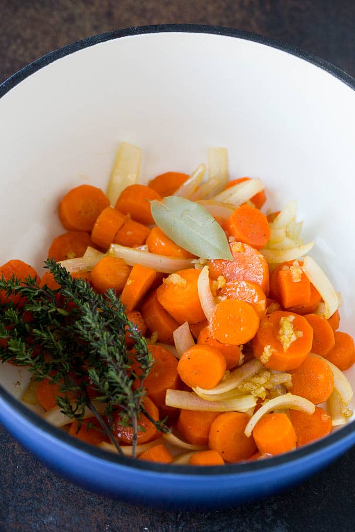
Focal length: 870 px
The sliced onion at 208,405 — how long is it? 2.0in or so.
Edge to edge, how wide is the green bay leaf at 191,228? Best guess: 1.1in.
Jaw opening for the orange carrot round at 282,340? 1.3in wide.
How long would a straight line from the sliced onion at 208,405 to the orange carrot round at 282,340 be? Estimated: 2.3in.
Let me know the depth of the green bay leaf at 191,228. 21.1in from the camera.
